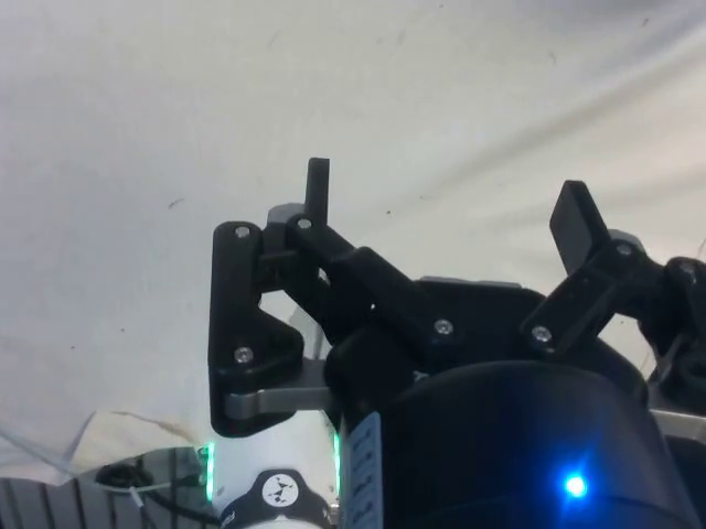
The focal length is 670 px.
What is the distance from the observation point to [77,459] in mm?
782

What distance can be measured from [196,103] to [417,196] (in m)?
0.21

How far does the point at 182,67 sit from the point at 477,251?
0.33 meters

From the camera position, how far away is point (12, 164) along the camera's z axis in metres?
0.56

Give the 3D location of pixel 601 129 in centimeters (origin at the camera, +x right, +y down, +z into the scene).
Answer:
(22.1, -13.2, 60.5)

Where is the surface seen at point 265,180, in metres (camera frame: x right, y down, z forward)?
(-0.080, -0.086, 0.599)

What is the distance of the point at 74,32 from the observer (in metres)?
0.50

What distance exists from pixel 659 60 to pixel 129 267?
0.51m

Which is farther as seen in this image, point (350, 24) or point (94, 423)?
point (94, 423)

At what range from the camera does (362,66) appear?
0.54m

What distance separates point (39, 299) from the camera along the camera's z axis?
2.148 ft

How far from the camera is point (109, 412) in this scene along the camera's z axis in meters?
0.77

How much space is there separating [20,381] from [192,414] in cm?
18.6

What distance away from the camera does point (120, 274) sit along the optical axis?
647 mm

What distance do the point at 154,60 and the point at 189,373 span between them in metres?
0.36

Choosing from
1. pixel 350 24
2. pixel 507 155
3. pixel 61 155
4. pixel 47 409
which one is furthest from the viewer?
pixel 47 409

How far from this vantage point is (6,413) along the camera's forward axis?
74.9cm

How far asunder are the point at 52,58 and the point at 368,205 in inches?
11.25

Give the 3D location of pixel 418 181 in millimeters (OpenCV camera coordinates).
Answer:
(59, -88, 618)

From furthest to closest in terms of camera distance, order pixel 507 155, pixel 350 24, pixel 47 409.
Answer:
pixel 47 409 → pixel 507 155 → pixel 350 24

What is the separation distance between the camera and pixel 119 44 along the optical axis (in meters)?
0.51

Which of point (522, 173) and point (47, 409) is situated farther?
point (47, 409)
